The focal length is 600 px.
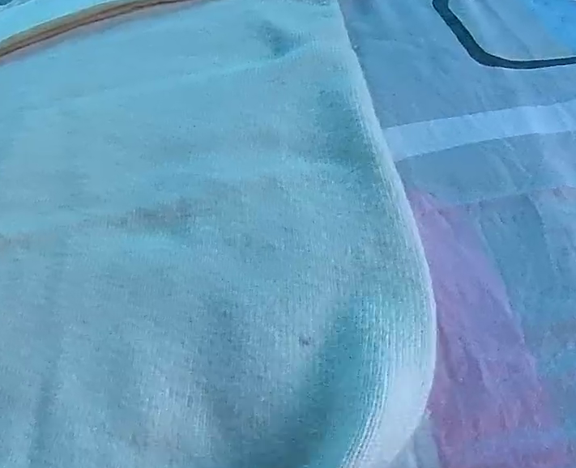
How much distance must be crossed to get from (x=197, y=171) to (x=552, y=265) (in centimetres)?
14.9

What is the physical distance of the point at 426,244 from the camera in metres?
0.21

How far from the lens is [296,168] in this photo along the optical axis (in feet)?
0.81

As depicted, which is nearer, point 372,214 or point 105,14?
point 372,214

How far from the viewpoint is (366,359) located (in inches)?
6.61

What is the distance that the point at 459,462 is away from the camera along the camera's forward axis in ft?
0.49

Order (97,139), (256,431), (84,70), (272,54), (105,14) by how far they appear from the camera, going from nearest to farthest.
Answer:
1. (256,431)
2. (97,139)
3. (272,54)
4. (84,70)
5. (105,14)

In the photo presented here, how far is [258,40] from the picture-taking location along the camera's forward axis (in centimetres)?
34.4

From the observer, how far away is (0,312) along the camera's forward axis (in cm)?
21.9

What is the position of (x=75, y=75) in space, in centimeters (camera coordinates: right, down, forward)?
(-13.5, -10.5, 36.3)

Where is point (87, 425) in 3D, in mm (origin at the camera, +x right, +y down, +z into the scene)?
(-64, 58, 175)

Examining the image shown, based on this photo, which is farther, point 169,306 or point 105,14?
point 105,14

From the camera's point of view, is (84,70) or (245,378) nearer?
(245,378)

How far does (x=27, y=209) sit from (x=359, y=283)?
0.535 ft

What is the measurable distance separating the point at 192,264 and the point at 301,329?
0.05 metres

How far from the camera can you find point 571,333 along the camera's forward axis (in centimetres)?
17.2

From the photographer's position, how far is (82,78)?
1.174 feet

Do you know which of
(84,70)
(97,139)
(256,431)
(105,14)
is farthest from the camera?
(105,14)

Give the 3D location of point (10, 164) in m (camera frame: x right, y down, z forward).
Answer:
(-0.147, -0.042, 0.300)

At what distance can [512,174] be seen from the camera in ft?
0.75

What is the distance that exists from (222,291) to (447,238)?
81 millimetres

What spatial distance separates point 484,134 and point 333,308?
0.11 m

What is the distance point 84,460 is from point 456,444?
0.11m
